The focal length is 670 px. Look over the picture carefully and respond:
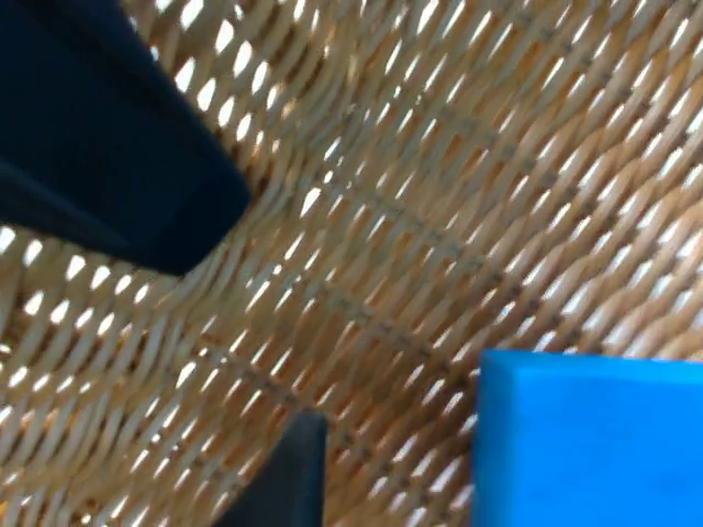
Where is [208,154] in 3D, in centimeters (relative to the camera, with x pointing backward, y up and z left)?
(-11.7, 2.2, 2.5)

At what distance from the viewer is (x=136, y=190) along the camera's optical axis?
11.1 cm

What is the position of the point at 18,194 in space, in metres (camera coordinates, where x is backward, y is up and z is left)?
(-0.100, 0.013, 0.049)

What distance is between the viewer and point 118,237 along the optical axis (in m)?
0.112

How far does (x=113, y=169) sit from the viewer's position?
106mm

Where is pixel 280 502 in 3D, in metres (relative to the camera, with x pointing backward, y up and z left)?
(-0.084, -0.028, 0.009)

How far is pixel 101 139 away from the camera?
10.3 cm

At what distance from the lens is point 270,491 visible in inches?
3.44

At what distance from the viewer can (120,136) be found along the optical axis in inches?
4.13

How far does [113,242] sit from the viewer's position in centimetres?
11.2

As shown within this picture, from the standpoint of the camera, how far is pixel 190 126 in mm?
113

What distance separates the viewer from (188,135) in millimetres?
113
